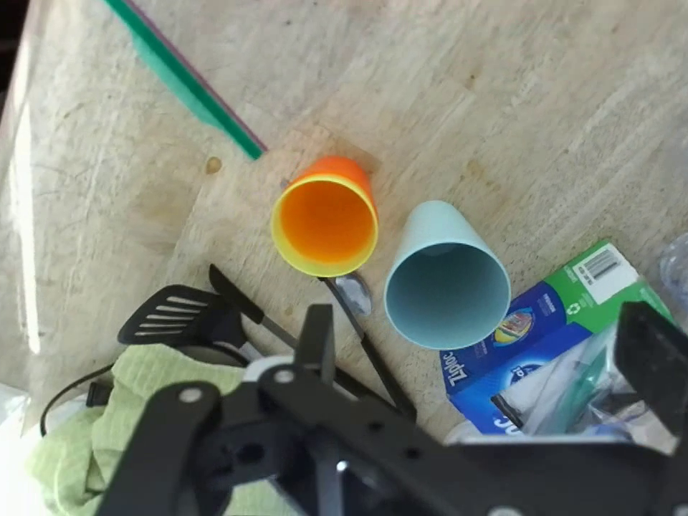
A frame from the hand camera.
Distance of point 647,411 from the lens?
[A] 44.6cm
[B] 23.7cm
[A] 44.6cm

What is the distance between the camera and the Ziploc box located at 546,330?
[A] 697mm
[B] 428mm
[B] 428mm

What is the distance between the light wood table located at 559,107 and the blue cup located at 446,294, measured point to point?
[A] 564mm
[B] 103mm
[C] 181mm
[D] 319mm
[C] 181mm

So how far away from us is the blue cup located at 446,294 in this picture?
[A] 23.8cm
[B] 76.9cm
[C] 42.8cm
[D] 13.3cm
[C] 42.8cm

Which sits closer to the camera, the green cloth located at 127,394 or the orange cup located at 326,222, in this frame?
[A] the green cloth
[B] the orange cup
[B] the orange cup

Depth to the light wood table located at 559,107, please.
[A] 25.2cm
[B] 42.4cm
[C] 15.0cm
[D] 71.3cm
[B] 42.4cm

